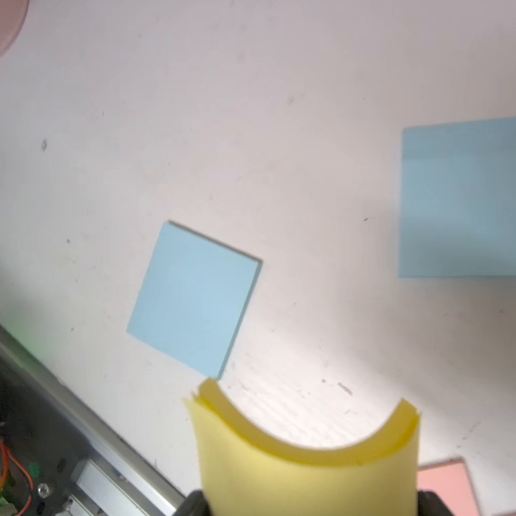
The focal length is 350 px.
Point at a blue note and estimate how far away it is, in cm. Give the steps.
Location: (481, 170)
Edge pixels: (480, 121), (480, 275)
Span in pixels = 275 − 121 = 154 px
Real span ≈ 7.9 cm
Depth = focal length × real span / span in pixels = 350 × 7.9 / 154 = 18.0 cm
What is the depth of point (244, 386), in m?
0.223
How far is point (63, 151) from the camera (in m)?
0.265
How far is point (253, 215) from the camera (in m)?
0.224
